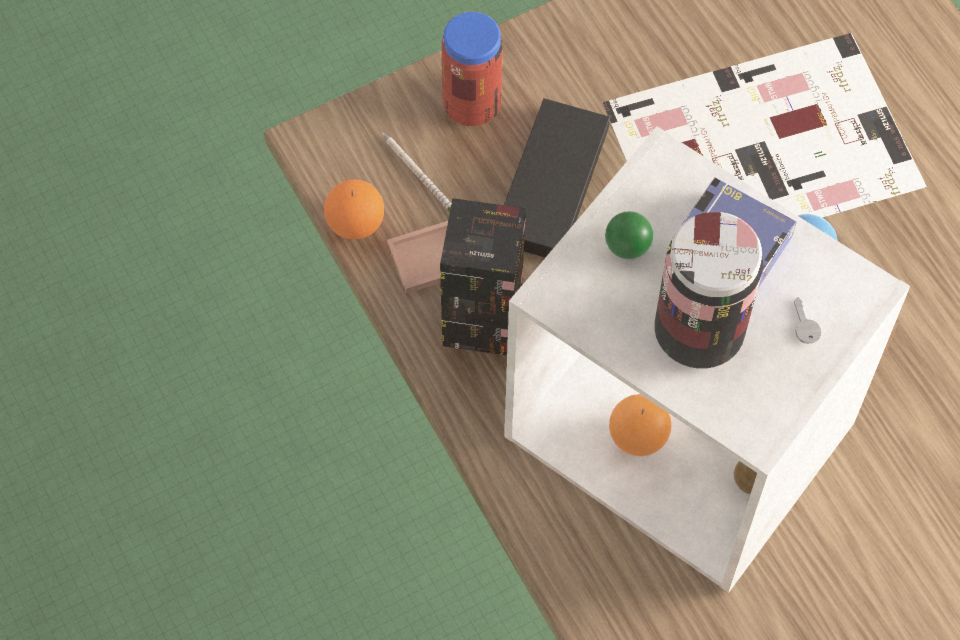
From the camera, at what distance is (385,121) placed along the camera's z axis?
7.508 feet

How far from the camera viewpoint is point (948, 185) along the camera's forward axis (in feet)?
7.398

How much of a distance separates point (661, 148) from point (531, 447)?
1.182 ft

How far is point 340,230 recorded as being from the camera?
2.188 m

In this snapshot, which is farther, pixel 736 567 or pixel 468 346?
pixel 468 346

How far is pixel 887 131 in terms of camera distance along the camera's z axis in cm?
228.5

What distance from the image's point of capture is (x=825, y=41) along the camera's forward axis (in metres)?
2.337

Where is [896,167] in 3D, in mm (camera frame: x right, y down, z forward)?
(452, -166, 2265)

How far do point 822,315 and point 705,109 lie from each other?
509 millimetres

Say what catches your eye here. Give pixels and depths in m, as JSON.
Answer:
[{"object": "jar", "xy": [472, 69], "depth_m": 2.181}]

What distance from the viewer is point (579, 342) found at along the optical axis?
72.11 inches

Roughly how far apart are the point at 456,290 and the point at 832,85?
0.542 m

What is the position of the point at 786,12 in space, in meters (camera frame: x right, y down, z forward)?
(0.346, -0.347, 2.355)

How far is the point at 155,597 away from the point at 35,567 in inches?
7.23

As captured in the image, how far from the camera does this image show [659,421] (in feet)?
6.764

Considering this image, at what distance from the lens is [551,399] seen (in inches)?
83.85

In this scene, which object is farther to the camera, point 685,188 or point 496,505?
point 496,505
